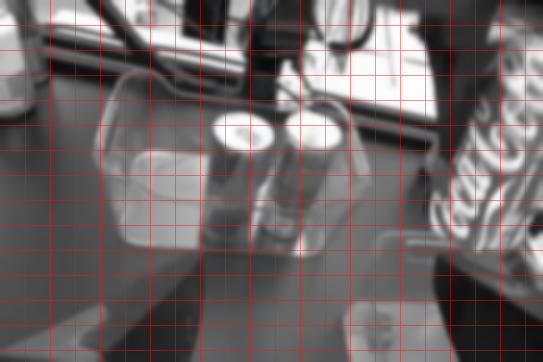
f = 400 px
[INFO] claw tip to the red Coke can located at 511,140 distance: 6 inches
